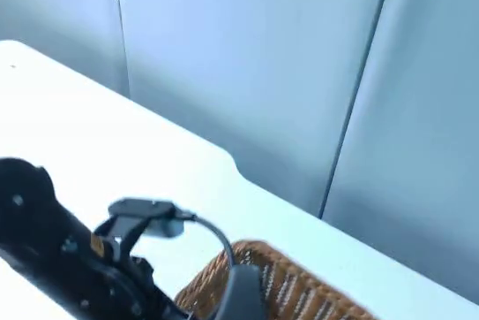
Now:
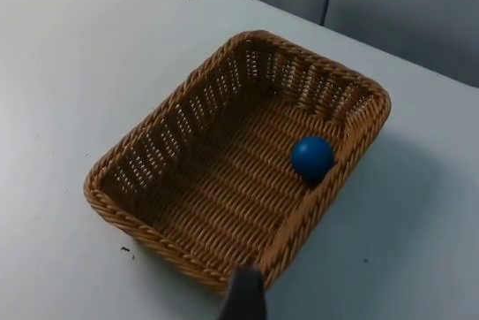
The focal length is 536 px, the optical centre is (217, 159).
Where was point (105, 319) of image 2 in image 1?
out of view
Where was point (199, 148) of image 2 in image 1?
out of view
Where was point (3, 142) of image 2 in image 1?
out of view
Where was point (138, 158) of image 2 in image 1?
out of view
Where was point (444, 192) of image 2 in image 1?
out of view
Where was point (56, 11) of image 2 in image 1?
hidden
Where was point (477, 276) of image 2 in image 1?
out of view
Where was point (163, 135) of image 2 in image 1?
out of view
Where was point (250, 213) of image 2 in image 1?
out of view
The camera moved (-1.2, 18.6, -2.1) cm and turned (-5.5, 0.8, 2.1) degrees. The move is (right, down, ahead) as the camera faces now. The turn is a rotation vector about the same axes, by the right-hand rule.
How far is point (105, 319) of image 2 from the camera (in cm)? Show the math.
In image 1: out of view, so can't triangulate
Depth: about 46.7 cm
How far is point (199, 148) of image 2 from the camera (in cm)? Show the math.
In image 1: out of view, so can't triangulate
Depth: about 57.7 cm
